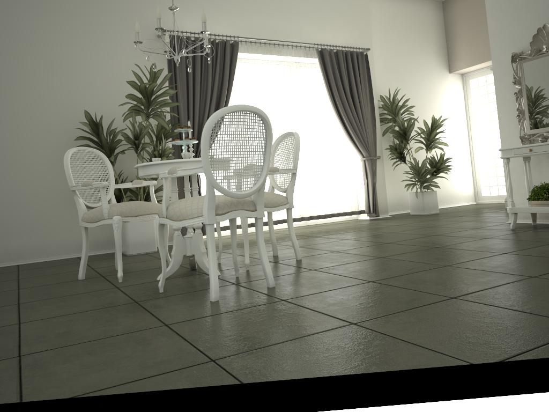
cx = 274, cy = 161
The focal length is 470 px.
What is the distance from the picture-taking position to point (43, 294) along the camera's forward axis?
3.16 meters

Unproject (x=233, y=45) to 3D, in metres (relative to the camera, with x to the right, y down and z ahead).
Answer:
(-0.55, -1.55, 6.31)

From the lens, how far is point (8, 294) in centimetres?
329

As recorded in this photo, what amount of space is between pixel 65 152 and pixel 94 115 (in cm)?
55

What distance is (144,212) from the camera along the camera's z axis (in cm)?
364

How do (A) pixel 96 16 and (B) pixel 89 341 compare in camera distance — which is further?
(A) pixel 96 16

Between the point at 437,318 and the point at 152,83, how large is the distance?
3900 mm

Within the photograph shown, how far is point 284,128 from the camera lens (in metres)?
6.68

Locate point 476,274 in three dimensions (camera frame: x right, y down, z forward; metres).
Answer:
(1.15, 0.64, 2.70)

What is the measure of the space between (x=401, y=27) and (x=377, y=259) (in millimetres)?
6101

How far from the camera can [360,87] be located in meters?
7.18

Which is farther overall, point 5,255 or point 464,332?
point 5,255

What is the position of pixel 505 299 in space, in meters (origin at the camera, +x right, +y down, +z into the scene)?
(1.03, 0.62, 2.12)

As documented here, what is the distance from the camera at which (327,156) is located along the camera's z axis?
701 centimetres

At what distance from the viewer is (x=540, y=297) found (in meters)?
2.11

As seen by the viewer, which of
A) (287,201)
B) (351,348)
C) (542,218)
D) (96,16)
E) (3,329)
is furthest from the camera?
(96,16)

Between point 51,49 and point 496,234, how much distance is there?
5.09 m

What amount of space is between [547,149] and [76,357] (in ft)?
13.8

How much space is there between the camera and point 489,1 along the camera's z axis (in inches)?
212

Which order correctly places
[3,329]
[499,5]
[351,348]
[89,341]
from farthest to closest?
1. [499,5]
2. [3,329]
3. [89,341]
4. [351,348]

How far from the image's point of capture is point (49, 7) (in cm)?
544

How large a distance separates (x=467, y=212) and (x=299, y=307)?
5557 mm

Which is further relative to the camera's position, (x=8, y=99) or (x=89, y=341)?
(x=8, y=99)
